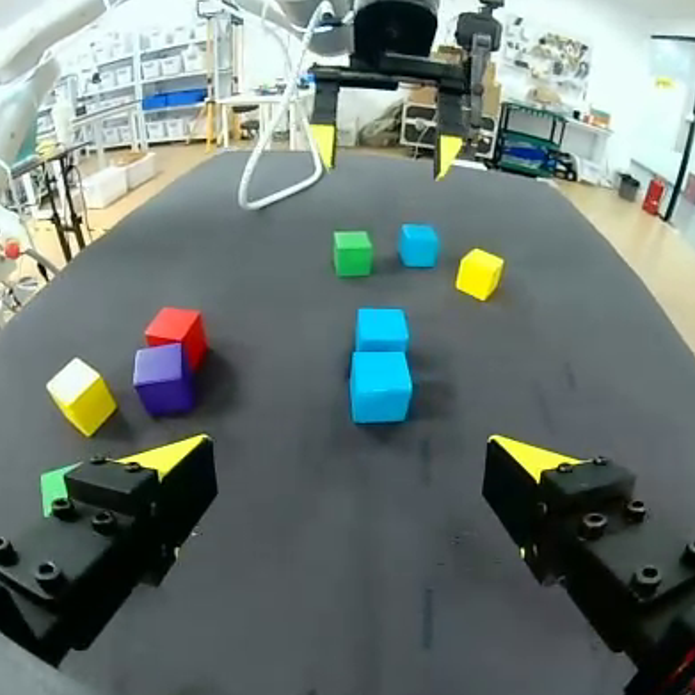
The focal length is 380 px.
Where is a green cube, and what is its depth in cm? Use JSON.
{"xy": [349, 244], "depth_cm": 32.2}
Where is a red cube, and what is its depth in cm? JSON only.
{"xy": [176, 324], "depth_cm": 22.0}
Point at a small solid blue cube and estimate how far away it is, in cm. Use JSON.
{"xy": [416, 239], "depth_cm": 34.0}
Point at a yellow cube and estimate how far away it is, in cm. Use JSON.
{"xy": [80, 393], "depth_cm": 16.4}
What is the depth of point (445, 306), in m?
0.307
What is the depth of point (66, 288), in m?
0.290
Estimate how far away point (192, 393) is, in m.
0.208
